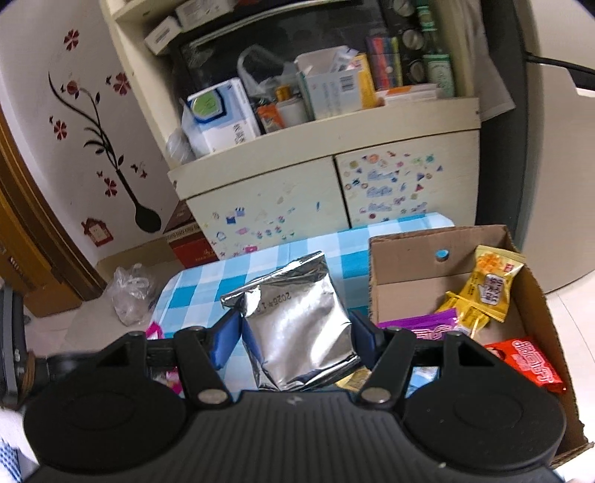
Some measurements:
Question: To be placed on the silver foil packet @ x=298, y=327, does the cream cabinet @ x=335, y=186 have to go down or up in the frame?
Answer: Down

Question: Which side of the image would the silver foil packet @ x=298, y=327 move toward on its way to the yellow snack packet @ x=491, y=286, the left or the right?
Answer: Right

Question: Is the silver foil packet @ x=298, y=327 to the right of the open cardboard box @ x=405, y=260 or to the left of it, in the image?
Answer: Left

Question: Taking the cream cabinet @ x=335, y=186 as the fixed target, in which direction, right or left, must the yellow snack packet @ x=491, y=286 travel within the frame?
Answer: Left

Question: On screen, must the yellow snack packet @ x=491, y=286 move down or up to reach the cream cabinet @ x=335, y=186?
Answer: Up

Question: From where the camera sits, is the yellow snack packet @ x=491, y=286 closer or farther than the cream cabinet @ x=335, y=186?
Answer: Closer

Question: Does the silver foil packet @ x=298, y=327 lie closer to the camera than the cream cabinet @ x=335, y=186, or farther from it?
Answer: Closer

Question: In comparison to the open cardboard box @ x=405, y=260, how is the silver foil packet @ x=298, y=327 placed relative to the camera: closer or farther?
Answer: Closer

